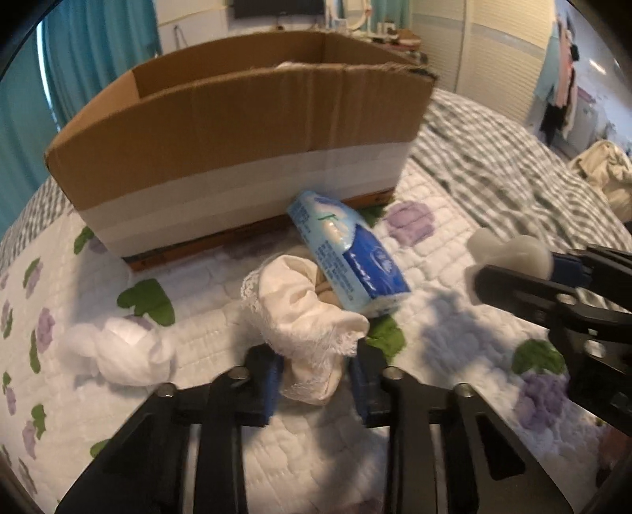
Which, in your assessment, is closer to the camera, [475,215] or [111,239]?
[111,239]

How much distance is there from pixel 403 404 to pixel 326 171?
0.12 meters

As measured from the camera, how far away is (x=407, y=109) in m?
0.11

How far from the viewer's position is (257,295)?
0.10 meters

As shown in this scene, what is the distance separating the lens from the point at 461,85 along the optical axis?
1.42m

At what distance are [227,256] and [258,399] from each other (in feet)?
0.33

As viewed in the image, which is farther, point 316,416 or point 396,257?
point 396,257

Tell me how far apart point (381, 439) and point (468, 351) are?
7.3 centimetres

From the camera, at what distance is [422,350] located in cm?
12.2

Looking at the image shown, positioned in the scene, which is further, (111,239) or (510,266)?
(111,239)

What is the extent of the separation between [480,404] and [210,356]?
12.4 centimetres

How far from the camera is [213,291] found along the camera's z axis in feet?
0.45

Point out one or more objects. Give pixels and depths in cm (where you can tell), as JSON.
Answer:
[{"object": "cream lace cloth", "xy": [308, 312]}, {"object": "flowered quilt", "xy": [221, 329], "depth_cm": 12.5}, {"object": "blue tissue pack", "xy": [352, 252], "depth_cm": 11.2}, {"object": "cardboard box", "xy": [237, 130], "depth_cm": 8.7}]

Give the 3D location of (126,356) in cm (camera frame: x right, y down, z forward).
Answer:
(-9.1, 4.4, 8.7)

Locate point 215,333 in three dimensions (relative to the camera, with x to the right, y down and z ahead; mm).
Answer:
(-54, 37, 124)

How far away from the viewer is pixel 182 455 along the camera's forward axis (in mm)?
47

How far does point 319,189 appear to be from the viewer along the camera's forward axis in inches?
5.35

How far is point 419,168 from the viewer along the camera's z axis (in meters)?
0.21
